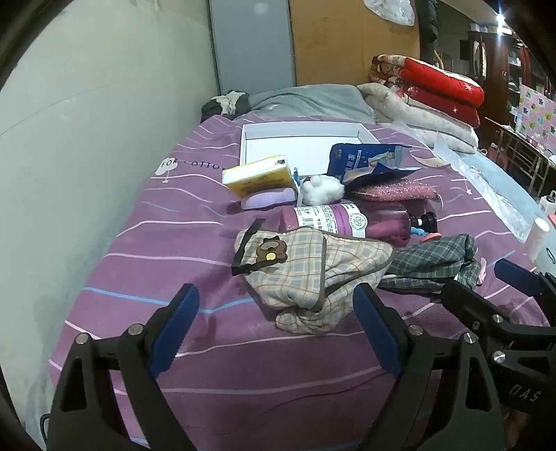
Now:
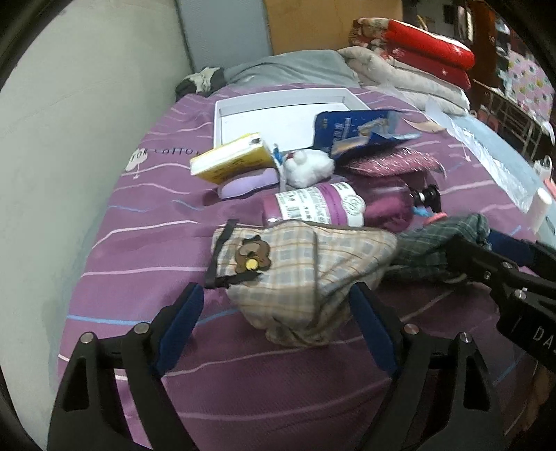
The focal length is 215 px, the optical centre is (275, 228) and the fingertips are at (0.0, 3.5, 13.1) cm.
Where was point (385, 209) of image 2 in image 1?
[385, 229]
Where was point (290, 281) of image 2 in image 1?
[302, 270]
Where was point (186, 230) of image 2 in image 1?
[213, 230]
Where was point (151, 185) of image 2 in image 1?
[180, 190]
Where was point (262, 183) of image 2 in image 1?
[282, 199]
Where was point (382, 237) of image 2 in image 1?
[380, 245]
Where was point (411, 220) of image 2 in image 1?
[408, 239]
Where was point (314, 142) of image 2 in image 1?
[328, 170]
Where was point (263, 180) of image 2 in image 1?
[283, 196]
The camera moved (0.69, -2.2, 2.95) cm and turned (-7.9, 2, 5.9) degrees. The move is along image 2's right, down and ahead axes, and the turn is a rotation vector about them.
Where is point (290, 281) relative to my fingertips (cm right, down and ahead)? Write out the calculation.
Match in image 1: (302, 270)
Lens distortion: small
With the camera's turn undone = (302, 270) rotated by (7.9, -2, -5.9) degrees = (297, 237)
Shift in y = 237 - 281 = -44 px
Pixels from centre = 237 - 228 = 9 px
Depth = (focal length * move down - pixels from centre * move ahead) / shift = (215 * (-2.2) - 9 * 2.95) / (-44) = (-473 - 26.55) / (-44) = -499.55 / (-44) = 11.4 cm
Right of the camera = (x - centre x) * depth / focal length = (290 - 275) * 11.4 / 215 = 0.8 cm
Down from the camera = (y - centre y) * depth / focal length = (281 - 228) * 11.4 / 215 = 2.8 cm
Offset = (right, down, depth) - fingertips = (0.8, 2.8, 11.4) - (0.0, 3.5, 13.1) = (0.8, -0.7, -1.7) cm
Between the fingers? maybe
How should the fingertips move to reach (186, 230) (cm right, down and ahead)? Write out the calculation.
Match in image 1: (213, 230)
Lens distortion: small
With the camera's turn undone = (213, 230) rotated by (7.9, -2, -5.9) degrees = (203, 207)
Shift in y = 207 - 230 = -23 px
Pixels from centre = 207 - 228 = -21 px
Depth = (focal length * move down - pixels from centre * move ahead) / shift = (215 * (-2.2) - (-21) * 2.95) / (-23) = (-473 - (-61.95)) / (-23) = -411.05 / (-23) = 17.9 cm
Right of the camera ≈ -7.9 cm
Down from the camera ≈ 0.2 cm
Offset = (right, down, depth) - fingertips = (-7.9, 0.2, 17.9) - (0.0, 3.5, 13.1) = (-7.9, -3.3, 4.8) cm
Between the fingers? no
